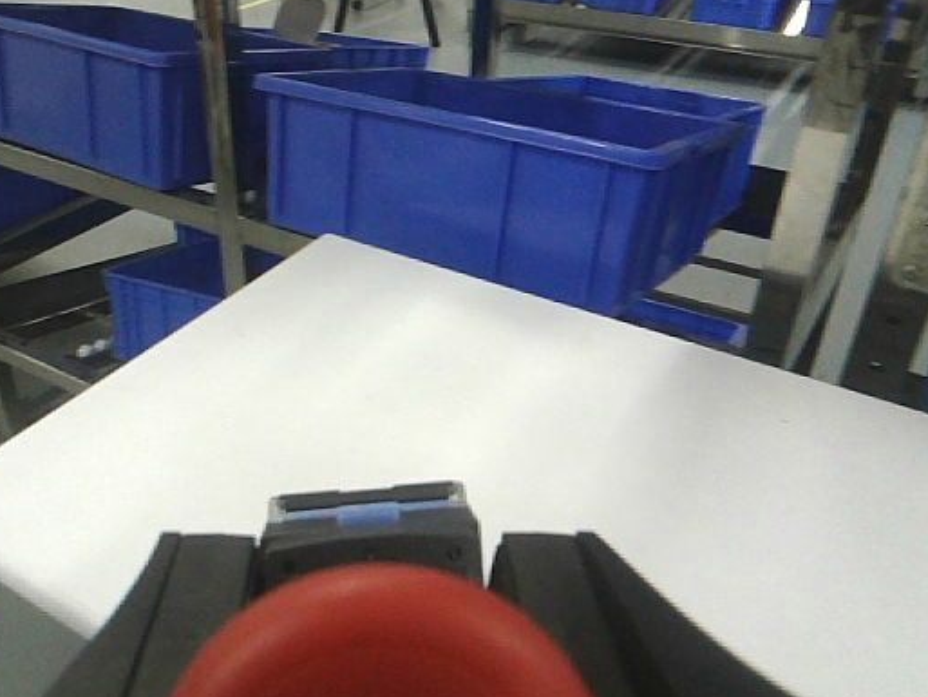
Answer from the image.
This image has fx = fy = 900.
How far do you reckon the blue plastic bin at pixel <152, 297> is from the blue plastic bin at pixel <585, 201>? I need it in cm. 88.7
